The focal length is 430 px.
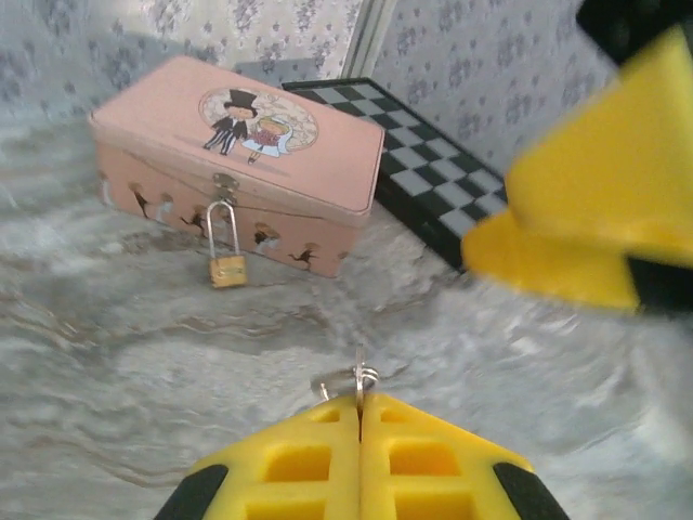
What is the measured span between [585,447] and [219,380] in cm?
31.7

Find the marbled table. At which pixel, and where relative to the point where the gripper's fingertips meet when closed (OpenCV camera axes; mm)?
(118, 358), offset (-167, 34, 206)

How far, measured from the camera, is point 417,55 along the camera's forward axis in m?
0.73

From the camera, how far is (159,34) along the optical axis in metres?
0.51

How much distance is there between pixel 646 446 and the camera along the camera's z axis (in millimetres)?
391

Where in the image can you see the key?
(357,381)

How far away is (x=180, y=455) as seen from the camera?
0.881ft

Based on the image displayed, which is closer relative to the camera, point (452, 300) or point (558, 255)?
point (558, 255)

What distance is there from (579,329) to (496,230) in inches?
15.50

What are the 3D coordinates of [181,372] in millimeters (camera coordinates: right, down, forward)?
(-123, 81, 306)

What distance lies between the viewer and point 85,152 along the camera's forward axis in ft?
1.43

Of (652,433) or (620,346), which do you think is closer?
(652,433)

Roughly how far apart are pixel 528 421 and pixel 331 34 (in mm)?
663

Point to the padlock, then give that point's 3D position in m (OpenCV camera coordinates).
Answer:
(226, 268), at (-0.106, 0.006, 0.362)

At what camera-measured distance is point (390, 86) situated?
78.5 centimetres

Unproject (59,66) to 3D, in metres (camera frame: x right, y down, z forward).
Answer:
(-0.316, -0.210, 0.454)

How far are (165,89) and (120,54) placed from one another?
152mm

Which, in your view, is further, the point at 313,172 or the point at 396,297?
the point at 396,297

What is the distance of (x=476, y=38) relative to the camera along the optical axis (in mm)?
655

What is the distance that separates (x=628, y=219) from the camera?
0.253 ft

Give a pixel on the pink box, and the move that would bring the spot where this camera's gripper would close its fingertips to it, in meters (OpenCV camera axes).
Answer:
(293, 152), offset (-0.055, -0.136, 0.303)
